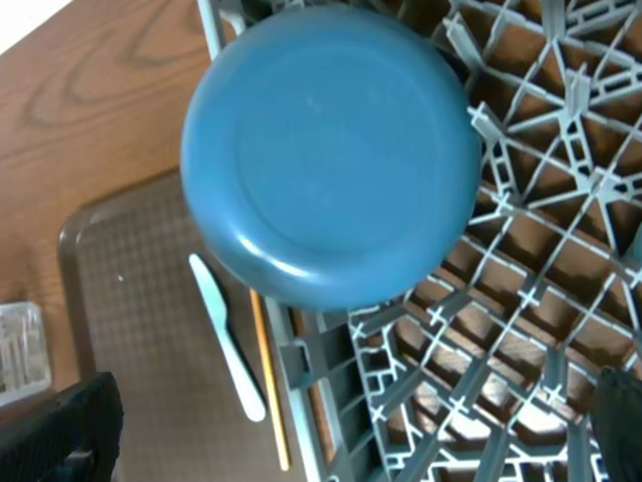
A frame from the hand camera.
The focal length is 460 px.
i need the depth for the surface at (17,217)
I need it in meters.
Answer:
Close to 0.626m.
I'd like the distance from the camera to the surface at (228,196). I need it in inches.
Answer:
The camera is 10.3in from the surface at (228,196).
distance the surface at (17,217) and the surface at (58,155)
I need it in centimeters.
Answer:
About 11.5cm.
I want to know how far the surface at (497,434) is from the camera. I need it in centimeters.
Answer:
Looks like 31.1cm.
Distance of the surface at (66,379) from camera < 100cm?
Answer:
yes
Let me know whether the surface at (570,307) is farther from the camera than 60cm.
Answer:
no
